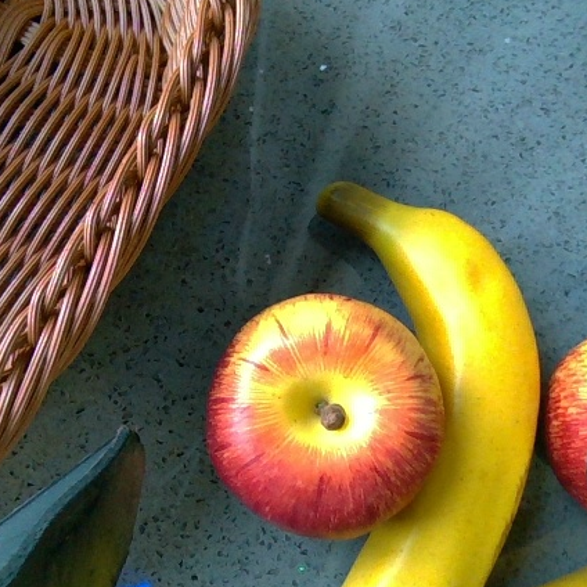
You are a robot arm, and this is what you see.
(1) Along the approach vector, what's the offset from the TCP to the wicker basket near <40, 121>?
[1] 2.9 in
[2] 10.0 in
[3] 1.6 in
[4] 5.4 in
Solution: 4
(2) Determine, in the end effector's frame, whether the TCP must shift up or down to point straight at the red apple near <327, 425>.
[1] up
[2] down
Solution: 2
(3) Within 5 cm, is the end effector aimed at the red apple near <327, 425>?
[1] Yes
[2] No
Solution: 1
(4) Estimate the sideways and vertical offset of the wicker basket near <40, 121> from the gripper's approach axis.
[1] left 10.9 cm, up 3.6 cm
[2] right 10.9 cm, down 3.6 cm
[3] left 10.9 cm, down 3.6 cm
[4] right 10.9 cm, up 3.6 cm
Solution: 1
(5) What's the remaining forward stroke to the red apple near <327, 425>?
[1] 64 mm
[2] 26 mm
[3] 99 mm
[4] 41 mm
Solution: 4
